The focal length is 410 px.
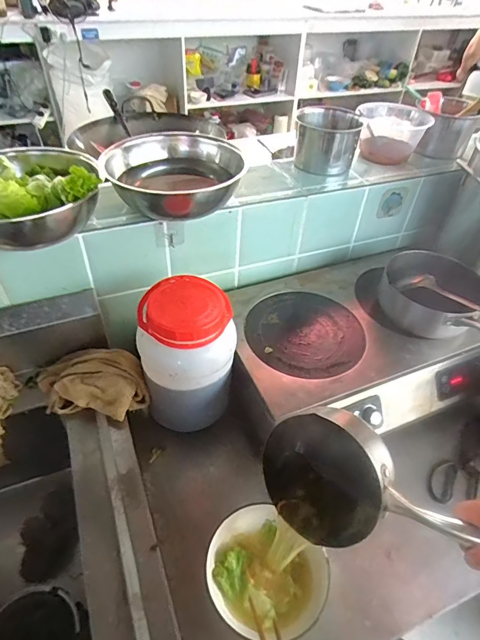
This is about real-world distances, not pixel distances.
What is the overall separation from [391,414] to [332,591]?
31.6 centimetres

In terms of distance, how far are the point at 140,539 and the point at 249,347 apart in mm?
363

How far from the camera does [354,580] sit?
655 millimetres

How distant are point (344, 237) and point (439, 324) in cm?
29.7

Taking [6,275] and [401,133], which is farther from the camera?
[401,133]

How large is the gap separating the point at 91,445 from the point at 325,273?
1.986ft

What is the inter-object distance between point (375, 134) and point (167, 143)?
0.50 meters

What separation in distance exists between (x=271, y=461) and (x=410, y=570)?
0.924ft

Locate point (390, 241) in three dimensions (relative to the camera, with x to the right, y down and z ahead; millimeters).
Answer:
(372, -194, 1016)

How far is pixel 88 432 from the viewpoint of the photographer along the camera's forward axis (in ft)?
2.31

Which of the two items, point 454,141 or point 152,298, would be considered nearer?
point 152,298

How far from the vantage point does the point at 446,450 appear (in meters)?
0.81

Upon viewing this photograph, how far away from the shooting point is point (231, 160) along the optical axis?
2.632 feet

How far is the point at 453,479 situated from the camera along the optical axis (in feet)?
2.62

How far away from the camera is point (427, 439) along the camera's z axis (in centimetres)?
82.3

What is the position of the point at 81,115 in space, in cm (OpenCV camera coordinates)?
(-97.7, -125.9, 252.2)

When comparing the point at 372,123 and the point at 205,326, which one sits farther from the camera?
the point at 372,123

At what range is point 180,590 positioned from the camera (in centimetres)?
61.6

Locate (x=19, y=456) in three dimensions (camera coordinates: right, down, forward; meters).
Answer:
(-0.472, 0.292, 0.875)

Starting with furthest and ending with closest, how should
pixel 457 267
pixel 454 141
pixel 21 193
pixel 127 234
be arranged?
pixel 454 141 > pixel 457 267 > pixel 127 234 > pixel 21 193

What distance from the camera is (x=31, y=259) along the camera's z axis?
2.262 ft

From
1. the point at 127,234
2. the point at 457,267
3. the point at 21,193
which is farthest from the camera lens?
the point at 457,267

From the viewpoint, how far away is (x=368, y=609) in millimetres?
627
